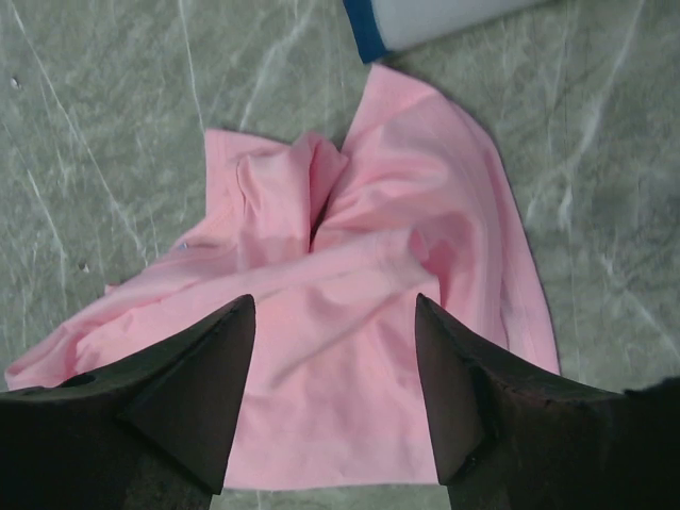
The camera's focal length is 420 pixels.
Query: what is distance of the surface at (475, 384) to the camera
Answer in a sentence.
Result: I'd say 0.077 meters.
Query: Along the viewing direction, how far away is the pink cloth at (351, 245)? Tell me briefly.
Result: Approximately 0.211 meters.
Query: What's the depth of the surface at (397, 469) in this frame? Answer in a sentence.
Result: The camera is 0.262 meters from the surface at (397, 469).
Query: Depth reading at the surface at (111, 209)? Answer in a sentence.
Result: The surface at (111, 209) sits about 0.386 meters away.
